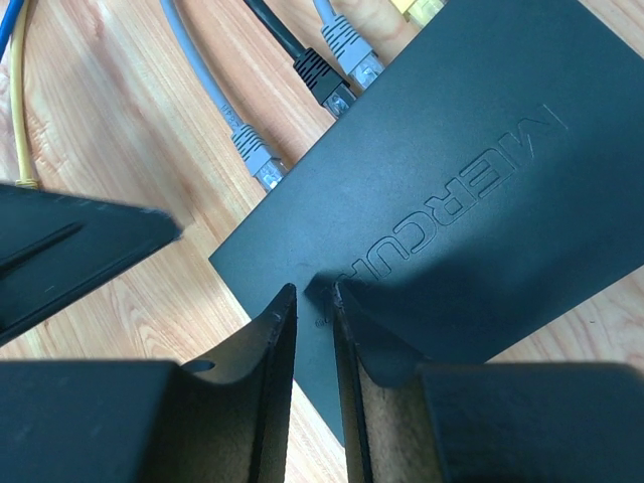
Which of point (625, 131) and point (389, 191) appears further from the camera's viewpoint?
point (389, 191)

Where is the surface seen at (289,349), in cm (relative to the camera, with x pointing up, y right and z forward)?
(-3.1, -0.8, 11.0)

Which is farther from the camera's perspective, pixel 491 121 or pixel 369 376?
pixel 491 121

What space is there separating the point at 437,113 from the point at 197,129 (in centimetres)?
12.5

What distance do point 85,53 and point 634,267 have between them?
28.4cm

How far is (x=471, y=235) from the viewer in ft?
0.419

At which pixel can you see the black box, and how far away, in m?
[452, 181], 0.129 m

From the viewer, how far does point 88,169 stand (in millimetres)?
237

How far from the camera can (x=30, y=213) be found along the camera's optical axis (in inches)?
5.43

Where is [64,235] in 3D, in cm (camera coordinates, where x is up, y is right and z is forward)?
(0.1, -9.3, 14.2)

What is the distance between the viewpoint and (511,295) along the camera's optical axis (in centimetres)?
12.5

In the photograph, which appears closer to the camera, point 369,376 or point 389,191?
point 369,376

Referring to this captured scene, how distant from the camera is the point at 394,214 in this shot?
5.55 inches

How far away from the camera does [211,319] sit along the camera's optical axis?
8.24 inches

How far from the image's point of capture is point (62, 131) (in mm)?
243

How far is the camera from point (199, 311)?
0.212 meters

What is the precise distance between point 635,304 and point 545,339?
0.101 ft

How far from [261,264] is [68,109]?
0.175 m
